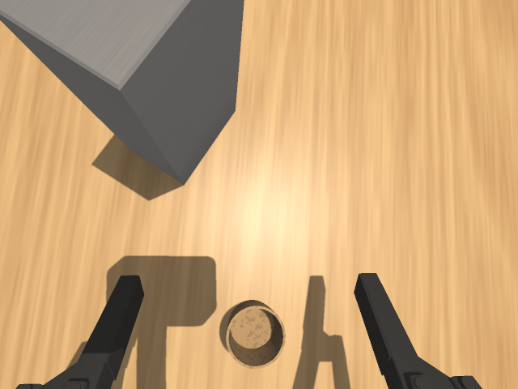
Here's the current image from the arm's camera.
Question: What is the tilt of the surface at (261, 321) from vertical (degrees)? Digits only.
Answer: 90

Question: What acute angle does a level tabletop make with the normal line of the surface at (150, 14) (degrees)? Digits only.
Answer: 90

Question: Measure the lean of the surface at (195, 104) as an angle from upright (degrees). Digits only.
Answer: 0

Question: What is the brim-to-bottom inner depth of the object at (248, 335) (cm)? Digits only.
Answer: 2.4

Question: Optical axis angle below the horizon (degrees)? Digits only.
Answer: 79

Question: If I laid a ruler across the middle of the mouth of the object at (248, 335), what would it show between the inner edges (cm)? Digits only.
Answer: 2.8

